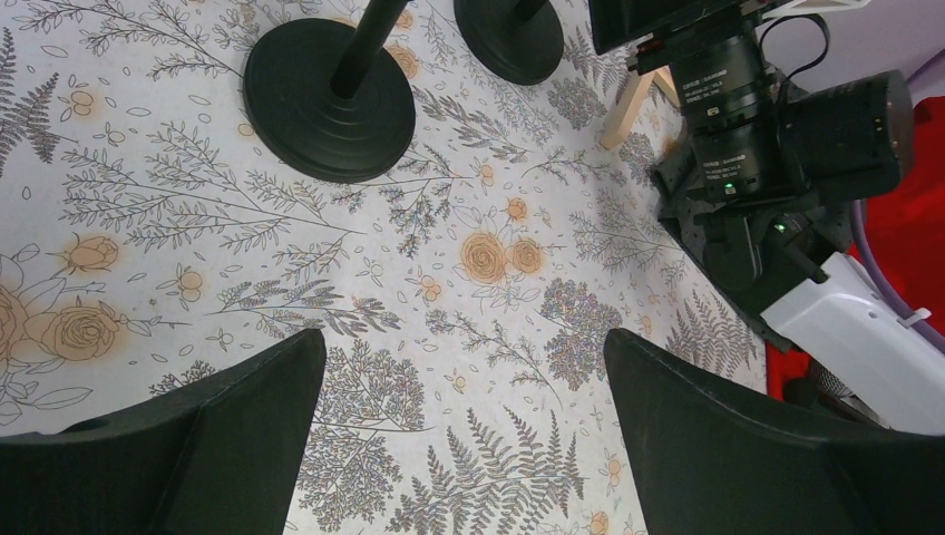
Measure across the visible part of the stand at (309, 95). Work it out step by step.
Real size ≈ 11.0 cm
Edge pixels: (245, 100), (410, 88)
Size in the image = √((410 − 245)² + (100 − 88)²) = 165 px
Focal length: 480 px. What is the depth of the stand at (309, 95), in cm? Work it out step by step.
Depth = focal length × real size ÷ size in the image = 480 × 11.0 ÷ 165 = 32.0 cm
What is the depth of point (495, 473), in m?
0.328
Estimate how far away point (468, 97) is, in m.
0.387
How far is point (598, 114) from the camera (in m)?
0.468
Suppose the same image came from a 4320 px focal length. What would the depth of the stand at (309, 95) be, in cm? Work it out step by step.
Depth = focal length × real size ÷ size in the image = 4320 × 11.0 ÷ 165 = 288.0 cm
